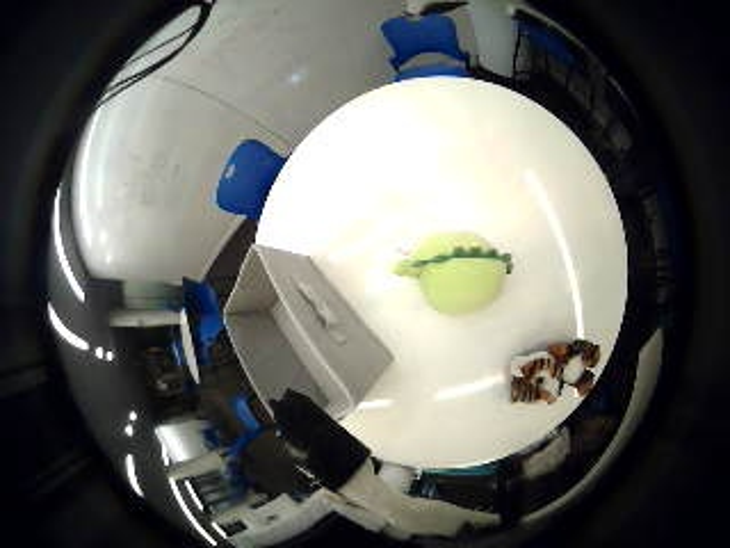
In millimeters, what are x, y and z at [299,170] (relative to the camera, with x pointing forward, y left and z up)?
(491, 207, 328)

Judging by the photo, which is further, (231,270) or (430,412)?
(231,270)

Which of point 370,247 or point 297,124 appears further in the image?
point 297,124

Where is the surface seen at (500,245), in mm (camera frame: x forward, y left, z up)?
(244, -237, 43)

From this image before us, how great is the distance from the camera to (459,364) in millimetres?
262

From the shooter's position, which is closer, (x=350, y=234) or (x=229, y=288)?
(x=350, y=234)

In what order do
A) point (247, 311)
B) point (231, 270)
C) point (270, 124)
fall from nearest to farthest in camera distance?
point (247, 311) < point (270, 124) < point (231, 270)

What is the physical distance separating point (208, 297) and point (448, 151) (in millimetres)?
2196

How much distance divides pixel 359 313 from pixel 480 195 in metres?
0.340

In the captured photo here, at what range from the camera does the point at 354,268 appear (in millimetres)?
374

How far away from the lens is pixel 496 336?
237mm

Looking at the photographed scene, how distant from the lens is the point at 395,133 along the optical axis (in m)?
0.346

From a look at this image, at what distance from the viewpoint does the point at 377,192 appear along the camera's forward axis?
1.181 feet

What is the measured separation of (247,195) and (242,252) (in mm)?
1685

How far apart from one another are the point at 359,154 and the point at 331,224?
0.201m

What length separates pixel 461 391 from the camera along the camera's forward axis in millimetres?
251

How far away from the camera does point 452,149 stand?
0.285 metres

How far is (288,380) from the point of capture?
0.350 m

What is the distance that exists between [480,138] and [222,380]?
453.5 cm

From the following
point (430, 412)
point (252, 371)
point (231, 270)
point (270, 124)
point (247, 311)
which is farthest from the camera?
point (231, 270)

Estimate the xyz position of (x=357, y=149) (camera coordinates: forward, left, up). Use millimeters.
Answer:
(394, 17, 319)

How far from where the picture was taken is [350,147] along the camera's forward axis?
405 mm

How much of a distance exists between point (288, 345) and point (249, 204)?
821 mm
